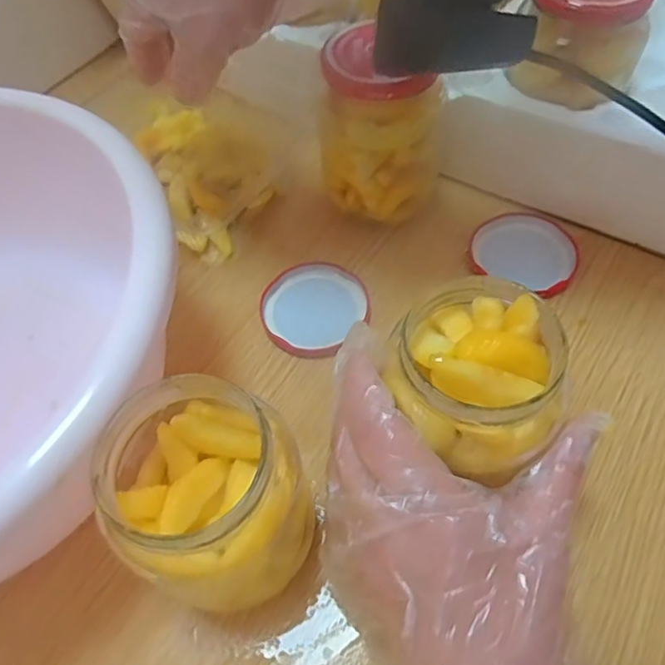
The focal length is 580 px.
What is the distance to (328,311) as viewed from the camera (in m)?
0.382

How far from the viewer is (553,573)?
0.217 meters

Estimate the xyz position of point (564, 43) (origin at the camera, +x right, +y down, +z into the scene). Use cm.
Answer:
(14.3, -17.8, 35.7)

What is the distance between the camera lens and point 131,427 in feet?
0.740

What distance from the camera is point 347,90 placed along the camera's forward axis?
339 mm

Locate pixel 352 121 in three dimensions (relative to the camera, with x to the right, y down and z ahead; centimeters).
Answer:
(1.2, -13.0, 35.7)

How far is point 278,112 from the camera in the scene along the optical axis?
0.464 metres

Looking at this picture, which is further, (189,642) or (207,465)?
(189,642)

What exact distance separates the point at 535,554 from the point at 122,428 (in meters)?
0.165

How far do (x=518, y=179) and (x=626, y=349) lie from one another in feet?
0.479

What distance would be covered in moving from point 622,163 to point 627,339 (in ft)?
0.385

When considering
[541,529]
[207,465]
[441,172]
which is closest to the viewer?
[541,529]

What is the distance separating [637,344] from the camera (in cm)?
36.3

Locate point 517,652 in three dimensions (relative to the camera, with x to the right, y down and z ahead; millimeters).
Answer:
(66, 114, 204)

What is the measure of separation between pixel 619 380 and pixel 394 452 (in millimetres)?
192

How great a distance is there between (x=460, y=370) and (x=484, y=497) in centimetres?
5.0

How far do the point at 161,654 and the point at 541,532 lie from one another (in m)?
0.196

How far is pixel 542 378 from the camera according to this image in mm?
242

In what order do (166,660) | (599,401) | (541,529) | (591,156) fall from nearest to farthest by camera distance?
(541,529), (166,660), (599,401), (591,156)

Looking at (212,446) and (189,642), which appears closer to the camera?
(212,446)

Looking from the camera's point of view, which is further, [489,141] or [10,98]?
[489,141]

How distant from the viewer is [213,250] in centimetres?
42.0

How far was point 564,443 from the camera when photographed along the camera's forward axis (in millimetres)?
244
